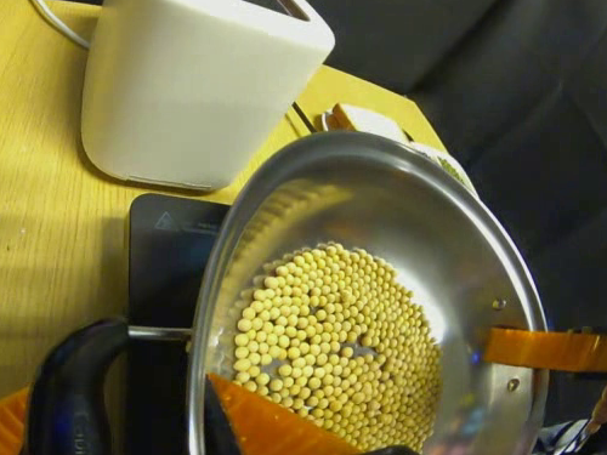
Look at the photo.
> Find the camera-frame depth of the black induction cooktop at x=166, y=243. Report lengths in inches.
Its depth is about 8.0 in.
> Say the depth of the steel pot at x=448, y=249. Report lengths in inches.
11.1 in from the camera.
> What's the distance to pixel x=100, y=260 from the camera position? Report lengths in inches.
The depth is 8.7 in.
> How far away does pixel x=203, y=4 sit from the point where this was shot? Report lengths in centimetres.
I'd say 14.9 cm.
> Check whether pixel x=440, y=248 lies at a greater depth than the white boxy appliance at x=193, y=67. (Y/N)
Y
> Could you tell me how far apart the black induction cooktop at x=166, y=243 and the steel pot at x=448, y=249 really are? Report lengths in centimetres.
I'd say 20.4 cm.
